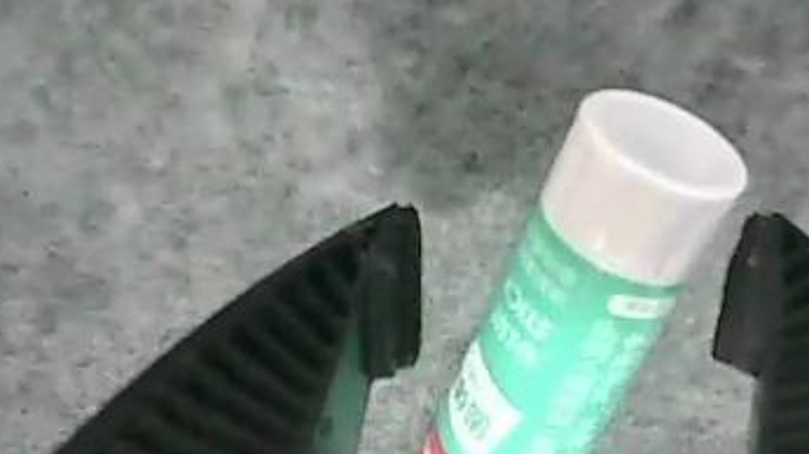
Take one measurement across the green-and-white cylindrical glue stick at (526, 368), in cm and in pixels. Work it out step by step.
Actual span ≈ 1.7 cm
Opposite edges: (471, 342), (612, 408)
Apparent span = √((612 - 471)² + (408 - 342)²) = 156 px
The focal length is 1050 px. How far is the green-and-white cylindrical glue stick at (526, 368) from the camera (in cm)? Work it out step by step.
Depth = focal length × actual span / apparent span = 1050 × 1.7 / 156 = 11.4 cm
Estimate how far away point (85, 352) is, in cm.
14.0
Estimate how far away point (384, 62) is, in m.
0.122
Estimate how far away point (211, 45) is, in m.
0.120
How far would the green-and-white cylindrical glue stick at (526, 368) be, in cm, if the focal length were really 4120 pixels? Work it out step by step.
Depth = focal length × actual span / apparent span = 4120 × 1.7 / 156 = 44.9 cm
